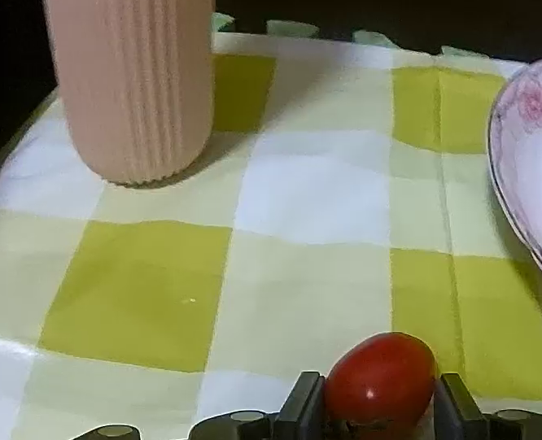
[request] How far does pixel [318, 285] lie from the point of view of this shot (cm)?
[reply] around 20.0 cm
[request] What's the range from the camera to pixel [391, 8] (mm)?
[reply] around 382 mm
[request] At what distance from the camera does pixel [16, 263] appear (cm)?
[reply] around 20.3 cm
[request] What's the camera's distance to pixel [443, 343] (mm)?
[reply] around 185 mm
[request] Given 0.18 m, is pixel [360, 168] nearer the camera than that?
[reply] no
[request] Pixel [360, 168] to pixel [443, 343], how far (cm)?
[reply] around 8.2 cm
